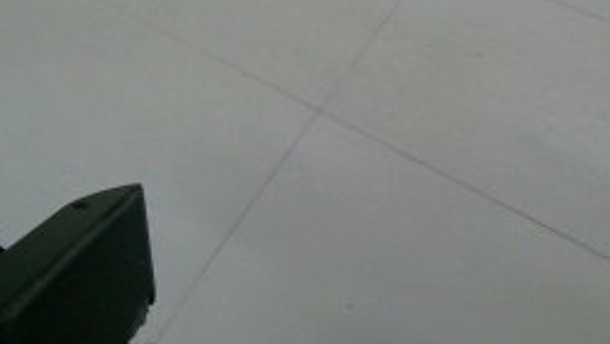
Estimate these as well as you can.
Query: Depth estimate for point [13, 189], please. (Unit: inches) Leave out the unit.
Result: 8.7
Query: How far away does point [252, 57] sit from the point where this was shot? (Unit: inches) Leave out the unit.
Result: 9.0
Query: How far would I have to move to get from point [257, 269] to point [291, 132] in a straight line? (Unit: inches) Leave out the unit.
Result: 2.2
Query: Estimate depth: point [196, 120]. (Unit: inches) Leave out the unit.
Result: 8.7
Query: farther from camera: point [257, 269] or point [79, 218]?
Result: point [257, 269]
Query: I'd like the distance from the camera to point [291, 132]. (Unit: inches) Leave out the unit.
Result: 8.3
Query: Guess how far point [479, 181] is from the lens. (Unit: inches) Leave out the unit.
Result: 7.4
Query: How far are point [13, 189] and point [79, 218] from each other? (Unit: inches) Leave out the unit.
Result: 6.4
